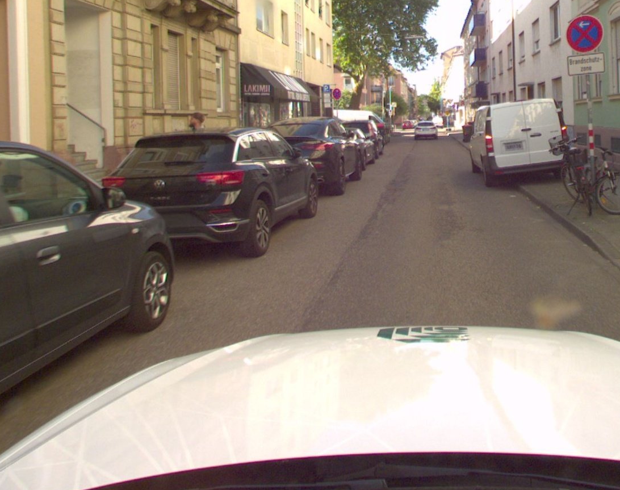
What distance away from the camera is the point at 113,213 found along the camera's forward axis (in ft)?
13.7

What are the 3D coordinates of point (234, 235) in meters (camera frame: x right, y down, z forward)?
(-0.78, -0.13, 6.46)

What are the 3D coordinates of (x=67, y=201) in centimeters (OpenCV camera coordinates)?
(-156, -32, 406)

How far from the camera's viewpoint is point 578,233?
6880mm

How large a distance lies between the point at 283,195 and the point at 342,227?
96 centimetres

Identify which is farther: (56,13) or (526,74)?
(526,74)

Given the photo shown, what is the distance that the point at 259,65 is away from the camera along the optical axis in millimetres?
21519

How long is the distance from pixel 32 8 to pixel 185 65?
5.63 metres

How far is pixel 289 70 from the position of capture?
26.0 meters

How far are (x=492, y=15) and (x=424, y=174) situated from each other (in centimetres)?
2618

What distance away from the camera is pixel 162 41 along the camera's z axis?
13.9 m

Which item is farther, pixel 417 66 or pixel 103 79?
pixel 417 66

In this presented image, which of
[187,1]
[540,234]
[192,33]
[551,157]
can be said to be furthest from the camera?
[192,33]

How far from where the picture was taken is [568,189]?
885cm

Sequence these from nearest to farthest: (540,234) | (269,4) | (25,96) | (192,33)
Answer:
(540,234), (25,96), (192,33), (269,4)

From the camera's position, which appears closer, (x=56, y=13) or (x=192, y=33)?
(x=56, y=13)

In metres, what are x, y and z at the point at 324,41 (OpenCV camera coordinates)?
(0.88, -12.74, 34.22)

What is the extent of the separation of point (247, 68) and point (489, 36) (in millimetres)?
25068

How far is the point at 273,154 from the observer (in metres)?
7.53

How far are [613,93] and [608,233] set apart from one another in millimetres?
7323

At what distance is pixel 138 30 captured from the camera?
42.4 ft

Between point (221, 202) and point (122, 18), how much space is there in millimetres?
8210

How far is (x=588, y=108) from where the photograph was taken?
14899mm
